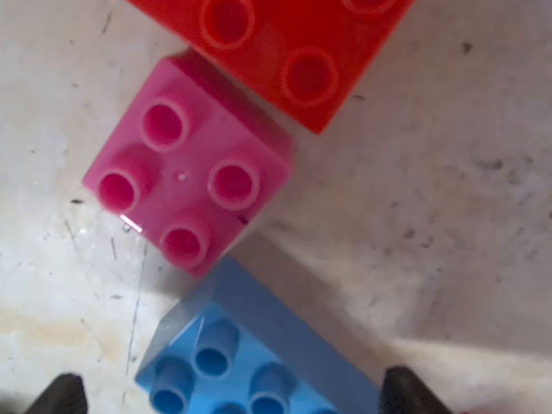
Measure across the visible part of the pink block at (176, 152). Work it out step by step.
Physical size ~ 3.2 cm
Edges: (127, 109), (252, 218)
Apparent size = sqrt((252 - 127)**2 + (218 - 109)**2) = 166 px
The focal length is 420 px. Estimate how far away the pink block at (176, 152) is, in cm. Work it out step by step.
Depth = focal length * physical size / apparent size = 420 * 3.2 / 166 = 8.1 cm
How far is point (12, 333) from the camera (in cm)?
13.2
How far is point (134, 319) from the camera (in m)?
0.12
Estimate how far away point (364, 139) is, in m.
0.10
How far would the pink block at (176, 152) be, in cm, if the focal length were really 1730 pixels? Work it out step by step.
Depth = focal length * physical size / apparent size = 1730 * 3.2 / 166 = 33.3 cm
